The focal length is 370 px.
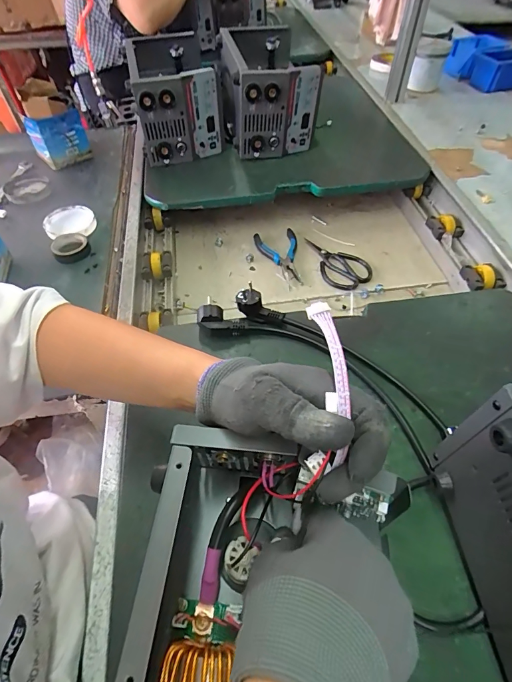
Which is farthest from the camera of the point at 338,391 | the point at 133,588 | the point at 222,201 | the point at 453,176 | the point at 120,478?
the point at 453,176

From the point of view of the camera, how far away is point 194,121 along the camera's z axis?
75.5 centimetres

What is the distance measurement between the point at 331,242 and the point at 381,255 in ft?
0.343

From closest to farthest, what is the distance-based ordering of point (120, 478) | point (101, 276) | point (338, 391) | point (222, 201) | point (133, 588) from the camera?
point (338, 391) < point (133, 588) < point (120, 478) < point (101, 276) < point (222, 201)

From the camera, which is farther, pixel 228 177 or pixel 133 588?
pixel 228 177

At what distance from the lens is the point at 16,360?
0.318 metres

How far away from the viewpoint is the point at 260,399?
0.237 metres

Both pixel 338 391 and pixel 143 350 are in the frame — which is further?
pixel 143 350

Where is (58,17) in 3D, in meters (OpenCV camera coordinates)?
(-0.746, -1.224, 1.413)

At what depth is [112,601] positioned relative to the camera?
13.52 inches

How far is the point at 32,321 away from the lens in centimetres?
33.6

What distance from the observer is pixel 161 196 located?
2.404ft

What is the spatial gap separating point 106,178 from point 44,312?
0.546m

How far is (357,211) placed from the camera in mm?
846

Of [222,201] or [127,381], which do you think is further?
[222,201]

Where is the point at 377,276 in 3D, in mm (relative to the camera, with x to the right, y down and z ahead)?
(237, -126, 728)

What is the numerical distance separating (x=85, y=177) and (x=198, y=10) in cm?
77.3

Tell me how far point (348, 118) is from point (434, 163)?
12.25 inches

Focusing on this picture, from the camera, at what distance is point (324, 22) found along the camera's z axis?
54.85 inches

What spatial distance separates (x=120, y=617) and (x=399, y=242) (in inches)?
29.98

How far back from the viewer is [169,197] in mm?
725

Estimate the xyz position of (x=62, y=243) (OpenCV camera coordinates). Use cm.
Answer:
(-33.9, -17.0, 65.2)

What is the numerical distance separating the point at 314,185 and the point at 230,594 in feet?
2.282
